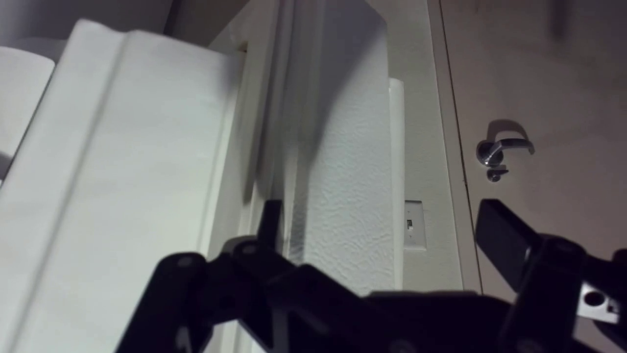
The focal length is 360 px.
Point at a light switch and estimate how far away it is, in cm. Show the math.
Location: (414, 243)
Opposite edges: (414, 200), (414, 249)
Apparent span = 249 - 200 = 49 px
Physical span ≈ 12.0 cm
Depth = focal length · physical span / apparent span = 360 · 12.0 / 49 = 88.2 cm
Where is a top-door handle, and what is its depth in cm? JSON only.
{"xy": [488, 148], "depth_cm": 97.2}
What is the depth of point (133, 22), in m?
0.83
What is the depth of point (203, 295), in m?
0.11
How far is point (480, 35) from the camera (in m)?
1.18
